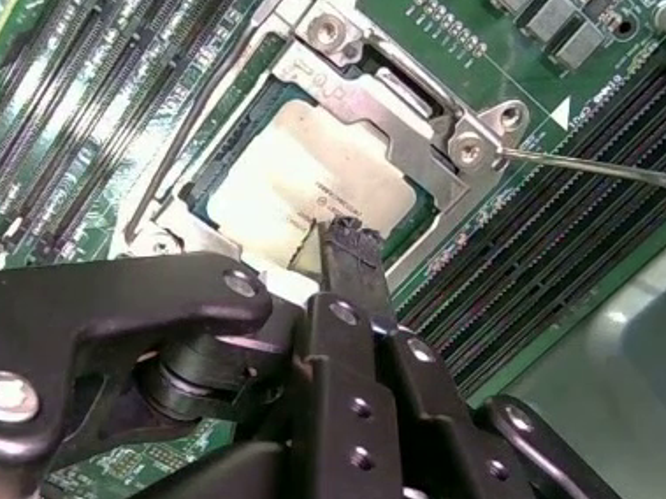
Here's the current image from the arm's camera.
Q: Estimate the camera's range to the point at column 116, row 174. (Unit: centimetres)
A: About 17.8 cm.
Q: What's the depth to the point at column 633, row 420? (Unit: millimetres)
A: About 183 mm.
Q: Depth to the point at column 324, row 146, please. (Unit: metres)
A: About 0.174 m.
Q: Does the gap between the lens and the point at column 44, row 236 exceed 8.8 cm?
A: Yes.
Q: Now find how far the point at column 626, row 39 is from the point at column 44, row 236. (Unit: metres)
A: About 0.155 m.
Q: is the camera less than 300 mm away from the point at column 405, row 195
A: Yes.
